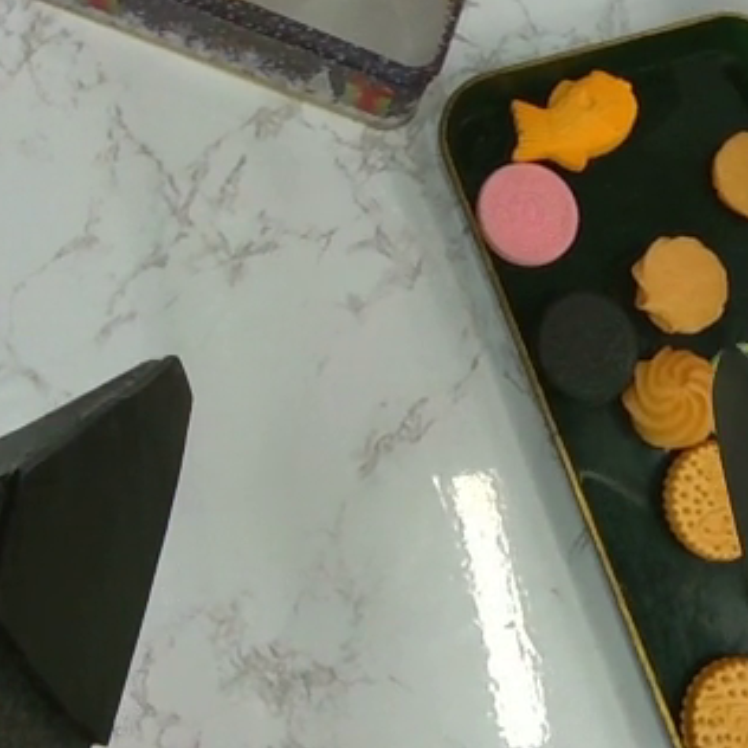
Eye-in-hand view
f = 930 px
- For a narrow frame that holds only half the photo, left or right, which half should go in so the pink cookie is included?
A) right B) left
- A
- To set a sponge in the opposite half of the image from the pink cookie, should the robot put it in the right or left half?
A) right B) left
- B
